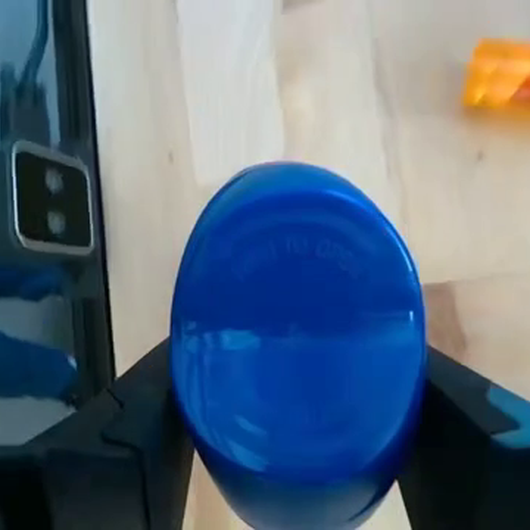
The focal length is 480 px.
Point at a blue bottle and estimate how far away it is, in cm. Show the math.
Pixel: (298, 354)
Edges: (171, 346), (424, 346)
Size in the image = 424 - 171 = 253 px
True size ≈ 3.9 cm
Depth = focal length * true size / size in the image = 480 * 3.9 / 253 = 7.4 cm
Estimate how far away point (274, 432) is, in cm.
7.1
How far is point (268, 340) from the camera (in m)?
0.074
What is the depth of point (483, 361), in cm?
16.9
